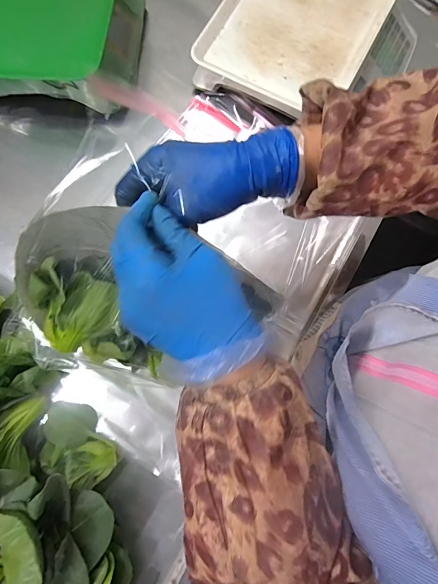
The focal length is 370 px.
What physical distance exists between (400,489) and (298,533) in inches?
2.49

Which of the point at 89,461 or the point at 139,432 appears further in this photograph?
the point at 139,432

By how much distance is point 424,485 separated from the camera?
0.654ft

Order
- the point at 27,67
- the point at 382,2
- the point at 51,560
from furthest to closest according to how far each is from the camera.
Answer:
the point at 382,2, the point at 27,67, the point at 51,560

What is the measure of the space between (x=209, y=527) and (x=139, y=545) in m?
0.303

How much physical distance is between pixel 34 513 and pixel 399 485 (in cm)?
33.0

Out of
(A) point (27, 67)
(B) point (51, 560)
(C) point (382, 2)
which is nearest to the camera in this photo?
(B) point (51, 560)

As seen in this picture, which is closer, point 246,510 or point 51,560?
point 246,510

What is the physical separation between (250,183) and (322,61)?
34.7 centimetres

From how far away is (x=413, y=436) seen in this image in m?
0.219

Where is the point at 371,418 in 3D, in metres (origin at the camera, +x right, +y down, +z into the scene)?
(0.101, 0.084, 0.259)

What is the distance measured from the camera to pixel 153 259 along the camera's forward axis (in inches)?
8.24

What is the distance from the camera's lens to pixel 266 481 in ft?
0.707

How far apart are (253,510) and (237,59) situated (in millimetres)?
503

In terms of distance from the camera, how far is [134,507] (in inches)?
18.71

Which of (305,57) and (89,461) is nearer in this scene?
(89,461)

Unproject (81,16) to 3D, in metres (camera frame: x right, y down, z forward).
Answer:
(-0.182, -0.364, 0.451)

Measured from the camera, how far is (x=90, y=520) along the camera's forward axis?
40.6 centimetres

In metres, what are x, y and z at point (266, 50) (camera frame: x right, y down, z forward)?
(0.065, -0.331, 0.480)

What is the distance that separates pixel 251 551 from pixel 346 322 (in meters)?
0.246

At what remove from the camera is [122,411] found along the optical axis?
0.484 meters

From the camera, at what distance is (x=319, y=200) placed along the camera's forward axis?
0.259 metres

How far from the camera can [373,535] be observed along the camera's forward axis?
223mm
